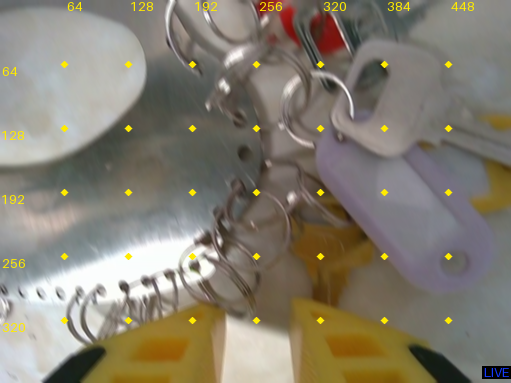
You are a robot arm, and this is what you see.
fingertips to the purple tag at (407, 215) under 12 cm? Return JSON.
{"estimate": true}
